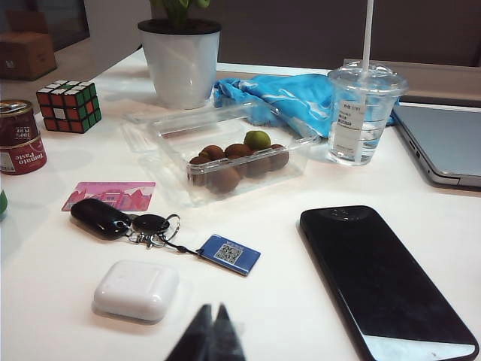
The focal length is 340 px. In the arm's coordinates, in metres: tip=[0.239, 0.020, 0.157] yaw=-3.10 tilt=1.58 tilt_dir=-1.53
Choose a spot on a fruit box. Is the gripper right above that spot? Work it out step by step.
Fruit box: at (237, 159)
Where the gripper would land: below the picture
Offset right in the picture ≈ 0.000 m
Offset up in the picture ≈ 0.241 m
Picture right, in the arm's axes = (cos(yaw), sin(yaw)) = (cos(-3.10), sin(-3.10)) = (-0.999, -0.042)
Picture up, in the arm's axes = (-sin(yaw), cos(yaw)) = (0.042, -0.999)
Move = offset right × picture right + offset up × picture up = 0.000 × (-0.999, -0.042) + 0.241 × (0.042, -0.999) = (0.010, -0.241) m
Goal = tip + move = (0.239, 0.020) + (0.010, -0.241) = (0.249, -0.221) m
Distance to move = √(0.010² + (-0.241)²) = 0.241 m
Lined up (within 0.02 m)? 0.241 ≥ 0.02, so no
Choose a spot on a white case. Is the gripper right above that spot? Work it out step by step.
White case: at (136, 289)
Where the gripper would land: below the picture
Offset right in the picture ≈ -0.066 m
Offset up in the picture ≈ 0.110 m
Picture right, in the arm's axes = (cos(yaw), sin(yaw)) = (cos(-3.10), sin(-3.10)) = (-0.999, -0.042)
Picture up, in the arm's axes = (-sin(yaw), cos(yaw)) = (0.042, -0.999)
Move = offset right × picture right + offset up × picture up = -0.066 × (-0.999, -0.042) + 0.110 × (0.042, -0.999) = (0.071, -0.107) m
Goal = tip + move = (0.239, 0.020) + (0.071, -0.107) = (0.310, -0.087) m
Distance to move = √(0.071² + (-0.107)²) = 0.128 m
Lined up (within 0.02 m)? 0.128 ≥ 0.02, so no
